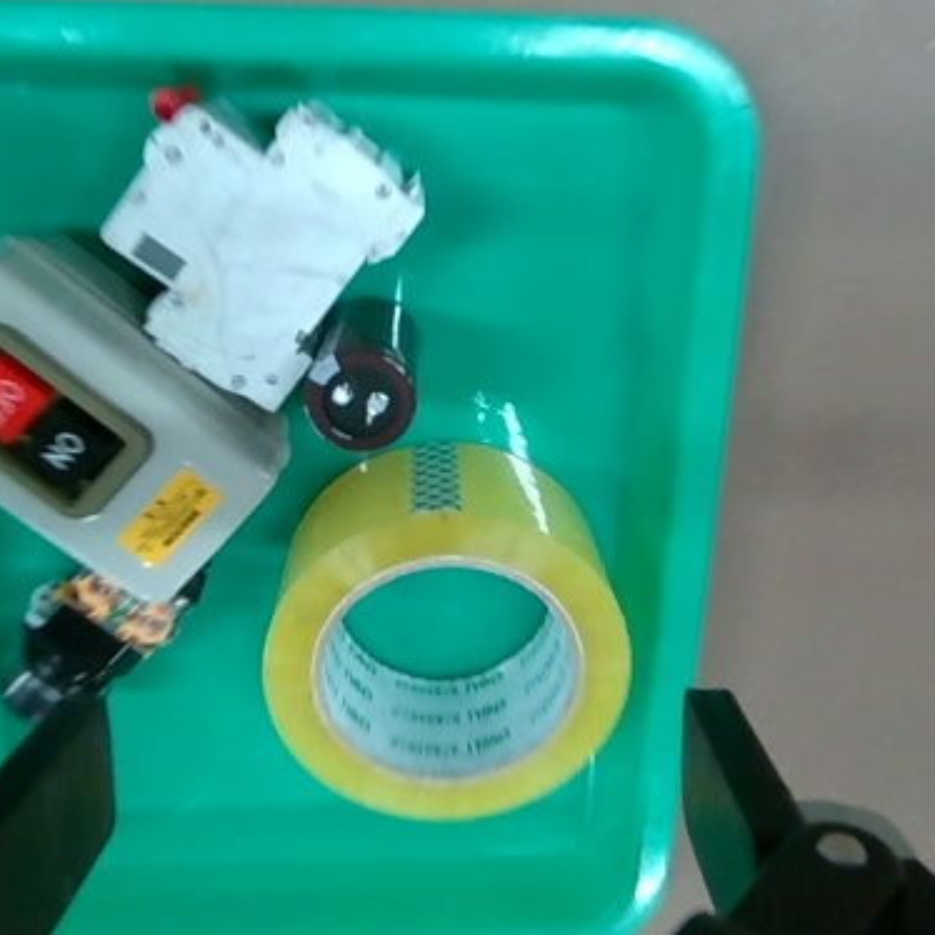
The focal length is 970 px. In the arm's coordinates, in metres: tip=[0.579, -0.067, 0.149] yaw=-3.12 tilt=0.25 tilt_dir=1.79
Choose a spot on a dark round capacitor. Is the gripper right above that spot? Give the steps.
Dark round capacitor: at (363, 373)
Spot straight below the gripper: (404, 448)
Error right in the image ≈ -0.010 m
Error up in the image ≈ 0.022 m
Image right, in the arm's axes = (cos(yaw), sin(yaw)) = (cos(-3.12), sin(-3.12)) = (-1.000, -0.022)
Image up, in the arm's axes = (-sin(yaw), cos(yaw)) = (0.022, -1.000)
Move = error right × image right + error up × image up = -0.010 × (-1.000, -0.022) + 0.022 × (0.022, -1.000) = (0.010, -0.022) m
New position = tip + move = (0.579, -0.067) + (0.010, -0.022) = (0.589, -0.089) m
Length of the move = √(0.010² + (-0.022)²) = 0.024 m
Lined up (within 0.02 m)? 0.024 ≥ 0.02, so no
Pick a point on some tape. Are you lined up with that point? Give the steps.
Tape: at (473, 746)
Spot straight below the gripper: (404, 448)
Error right in the image ≈ 0.019 m
Error up in the image ≈ -0.115 m
Image right, in the arm's axes = (cos(yaw), sin(yaw)) = (cos(-3.12), sin(-3.12)) = (-1.000, -0.022)
Image up, in the arm's axes = (-sin(yaw), cos(yaw)) = (0.022, -1.000)
Move = error right × image right + error up × image up = 0.019 × (-1.000, -0.022) + (-0.115) × (0.022, -1.000) = (-0.022, 0.115) m
New position = tip + move = (0.579, -0.067) + (-0.022, 0.115) = (0.557, 0.048) m
Length of the move = √((-0.022)² + 0.115²) = 0.117 m
Lined up (within 0.02 m)? 0.117 ≥ 0.02, so no
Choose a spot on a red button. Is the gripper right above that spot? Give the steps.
Red button: at (1, 398)
Spot straight below the gripper: (404, 448)
Error right in the image ≈ -0.103 m
Error up in the image ≈ 0.020 m
Image right, in the arm's axes = (cos(yaw), sin(yaw)) = (cos(-3.12), sin(-3.12)) = (-1.000, -0.022)
Image up, in the arm's axes = (-sin(yaw), cos(yaw)) = (0.022, -1.000)
Move = error right × image right + error up × image up = -0.103 × (-1.000, -0.022) + 0.020 × (0.022, -1.000) = (0.103, -0.018) m
New position = tip + move = (0.579, -0.067) + (0.103, -0.018) = (0.682, -0.085) m
Length of the move = √(0.103² + (-0.018)²) = 0.105 m
Lined up (within 0.02 m)? 0.105 ≥ 0.02, so no
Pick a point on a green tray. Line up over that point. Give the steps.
Green tray: at (568, 278)
Spot straight below the gripper: (404, 448)
Error right in the image ≈ 0.053 m
Error up in the image ≈ 0.033 m
Image right, in the arm's axes = (cos(yaw), sin(yaw)) = (cos(-3.12), sin(-3.12)) = (-1.000, -0.022)
Image up, in the arm's axes = (-sin(yaw), cos(yaw)) = (0.022, -1.000)
Move = error right × image right + error up × image up = 0.053 × (-1.000, -0.022) + 0.033 × (0.022, -1.000) = (-0.052, -0.034) m
New position = tip + move = (0.579, -0.067) + (-0.052, -0.034) = (0.527, -0.101) m
Length of the move = √((-0.052)² + (-0.034)²) = 0.062 m
Lined up before moving (within 0.02 m)? 0.062 ≥ 0.02, so no
